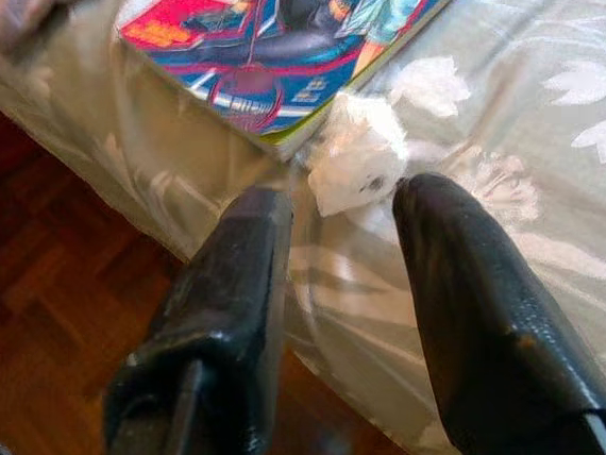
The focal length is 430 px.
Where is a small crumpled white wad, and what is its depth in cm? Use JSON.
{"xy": [356, 163], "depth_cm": 19.2}
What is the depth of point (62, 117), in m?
0.318
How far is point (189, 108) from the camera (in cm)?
25.2
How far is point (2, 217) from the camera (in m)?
0.780
